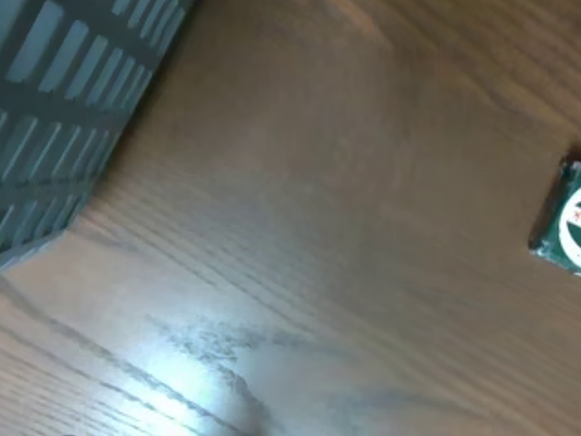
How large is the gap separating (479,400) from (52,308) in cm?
27.9

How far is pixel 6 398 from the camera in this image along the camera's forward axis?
0.394 m

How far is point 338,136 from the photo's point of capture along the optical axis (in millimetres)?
373

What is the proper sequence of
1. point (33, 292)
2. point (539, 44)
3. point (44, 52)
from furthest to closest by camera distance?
point (33, 292), point (539, 44), point (44, 52)

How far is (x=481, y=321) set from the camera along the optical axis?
0.372 meters

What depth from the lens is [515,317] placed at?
0.371 m

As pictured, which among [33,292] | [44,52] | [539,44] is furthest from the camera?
[33,292]

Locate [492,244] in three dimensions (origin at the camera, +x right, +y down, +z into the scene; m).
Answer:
(0.130, 0.017, 0.369)

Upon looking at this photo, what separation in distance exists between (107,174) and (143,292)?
7.5 cm

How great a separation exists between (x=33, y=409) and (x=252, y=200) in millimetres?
192

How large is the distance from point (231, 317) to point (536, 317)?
198 mm

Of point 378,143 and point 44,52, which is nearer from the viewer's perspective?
point 44,52

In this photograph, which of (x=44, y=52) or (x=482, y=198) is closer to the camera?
(x=44, y=52)

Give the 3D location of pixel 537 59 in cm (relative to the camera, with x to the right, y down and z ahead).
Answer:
(15.5, -10.0, 36.2)

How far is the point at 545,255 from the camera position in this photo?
0.351 meters

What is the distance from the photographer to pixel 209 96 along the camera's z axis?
376 mm

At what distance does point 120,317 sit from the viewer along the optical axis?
38.6cm

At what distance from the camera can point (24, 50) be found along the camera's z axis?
0.654 ft

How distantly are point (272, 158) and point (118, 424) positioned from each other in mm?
196

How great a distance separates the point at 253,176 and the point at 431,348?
158mm

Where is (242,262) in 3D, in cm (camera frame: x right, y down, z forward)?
(-2.8, 2.9, 38.0)

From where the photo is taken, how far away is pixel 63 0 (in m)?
0.206
